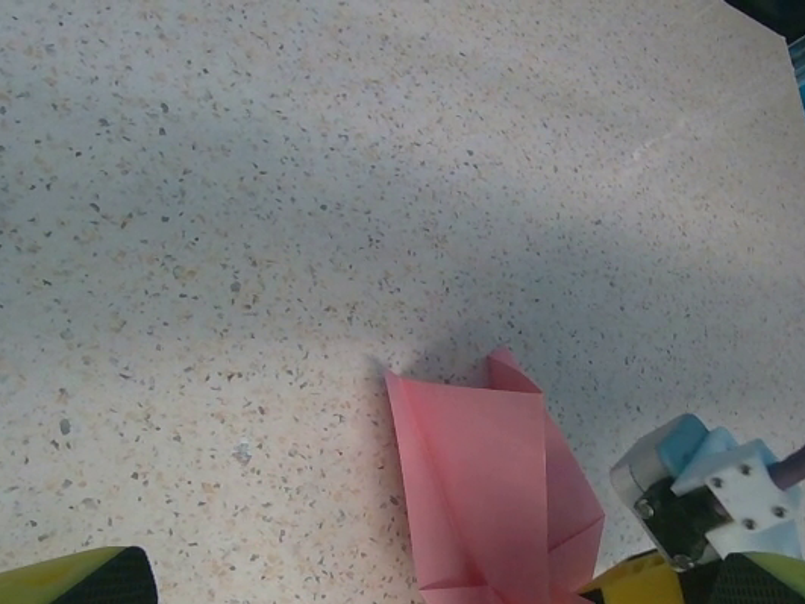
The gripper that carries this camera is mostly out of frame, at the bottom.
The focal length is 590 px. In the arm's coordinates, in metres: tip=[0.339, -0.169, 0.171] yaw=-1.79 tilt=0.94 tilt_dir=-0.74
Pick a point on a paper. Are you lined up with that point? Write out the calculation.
Paper: pixel (504, 507)
Spot straight below the gripper: (194, 559)
Offset right in the picture ≈ 0.130 m
Offset up in the picture ≈ 0.023 m
Picture right, in the arm's axes = (cos(yaw), sin(yaw)) = (cos(-1.79), sin(-1.79)) = (-0.217, -0.976)
Picture up, in the arm's axes = (-sin(yaw), cos(yaw)) = (0.976, -0.217)
Move = offset right · picture right + offset up · picture up = 0.130 · (-0.217, -0.976) + 0.023 · (0.976, -0.217) = (-0.006, -0.132) m
Target = tip + move = (0.339, -0.169) + (-0.006, -0.132) = (0.333, -0.301) m
Length of the move = √((-0.006)² + (-0.132)²) = 0.132 m
Lined up (within 0.02 m)? 0.132 ≥ 0.02, so no
